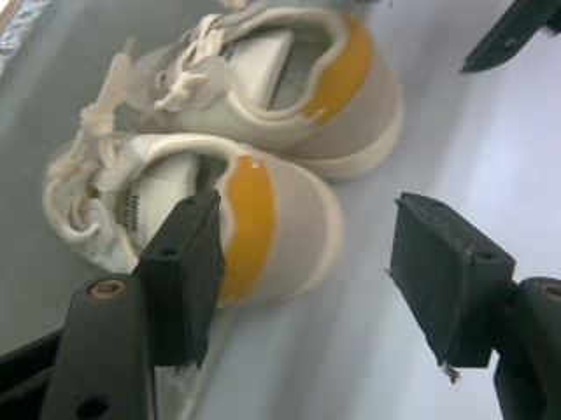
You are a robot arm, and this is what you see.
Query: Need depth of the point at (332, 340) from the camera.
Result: About 0.18 metres
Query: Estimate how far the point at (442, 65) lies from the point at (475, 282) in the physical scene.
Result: About 0.18 metres
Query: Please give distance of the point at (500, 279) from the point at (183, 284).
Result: About 0.06 metres
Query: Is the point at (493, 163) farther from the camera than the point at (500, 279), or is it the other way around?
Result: The point at (493, 163)
